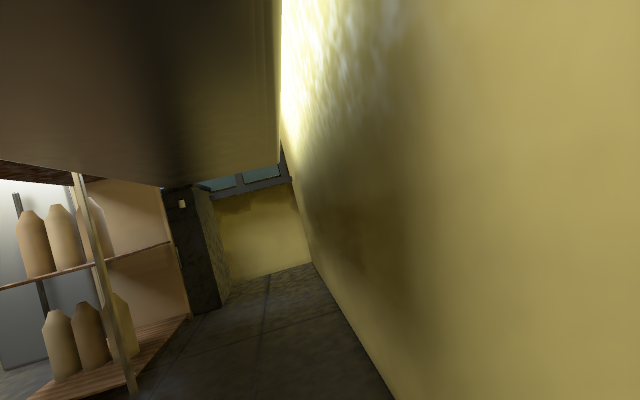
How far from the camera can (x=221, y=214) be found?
264.0 centimetres

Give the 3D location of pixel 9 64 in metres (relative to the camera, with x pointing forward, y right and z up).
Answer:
(0.426, -0.449, 0.196)

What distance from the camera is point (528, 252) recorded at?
217mm

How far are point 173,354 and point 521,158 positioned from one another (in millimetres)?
1680

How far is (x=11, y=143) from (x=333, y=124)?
2.450 feet

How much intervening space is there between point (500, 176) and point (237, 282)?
2683 mm

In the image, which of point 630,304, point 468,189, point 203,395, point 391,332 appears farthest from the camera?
point 203,395

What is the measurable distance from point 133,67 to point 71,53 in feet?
0.286

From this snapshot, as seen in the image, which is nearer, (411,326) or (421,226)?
(421,226)

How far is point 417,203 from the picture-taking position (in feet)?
1.213

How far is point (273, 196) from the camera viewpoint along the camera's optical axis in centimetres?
270.7

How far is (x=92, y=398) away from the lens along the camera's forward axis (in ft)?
3.917

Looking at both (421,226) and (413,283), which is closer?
(421,226)

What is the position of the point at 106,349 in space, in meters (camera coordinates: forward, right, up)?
(1.376, -0.999, -0.699)

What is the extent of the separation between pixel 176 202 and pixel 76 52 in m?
1.639

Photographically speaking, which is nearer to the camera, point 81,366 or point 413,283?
point 413,283

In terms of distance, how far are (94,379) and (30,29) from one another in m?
1.401

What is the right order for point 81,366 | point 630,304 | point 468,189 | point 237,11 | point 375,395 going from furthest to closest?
point 81,366 → point 375,395 → point 237,11 → point 468,189 → point 630,304

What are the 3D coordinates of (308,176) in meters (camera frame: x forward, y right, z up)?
(1.386, -0.054, 0.111)

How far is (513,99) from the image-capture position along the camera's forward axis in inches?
7.73

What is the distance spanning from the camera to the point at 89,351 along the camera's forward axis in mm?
1322

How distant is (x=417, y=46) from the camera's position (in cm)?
28.7

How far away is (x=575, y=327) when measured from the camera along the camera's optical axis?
0.194 meters
